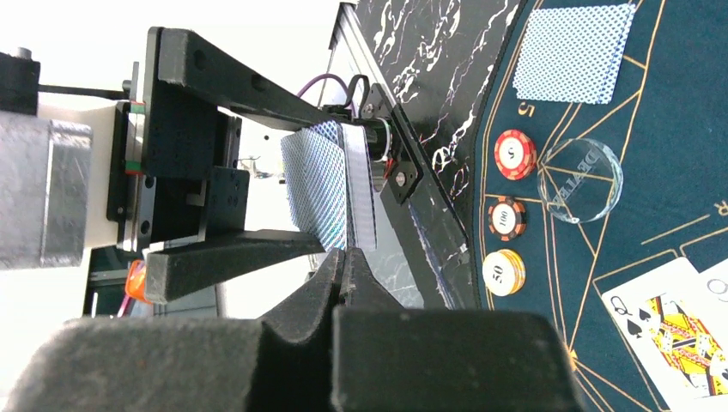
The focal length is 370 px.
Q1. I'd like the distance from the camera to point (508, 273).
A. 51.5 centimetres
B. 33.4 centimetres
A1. B.

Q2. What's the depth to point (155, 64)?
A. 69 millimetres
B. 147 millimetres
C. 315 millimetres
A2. B.

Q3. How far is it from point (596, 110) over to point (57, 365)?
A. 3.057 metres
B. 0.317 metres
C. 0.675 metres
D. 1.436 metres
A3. B.

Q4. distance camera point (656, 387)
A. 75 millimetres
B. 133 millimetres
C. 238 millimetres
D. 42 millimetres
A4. C.

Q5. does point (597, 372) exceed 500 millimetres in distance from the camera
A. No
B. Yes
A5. A.

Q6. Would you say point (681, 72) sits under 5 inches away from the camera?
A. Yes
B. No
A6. B.

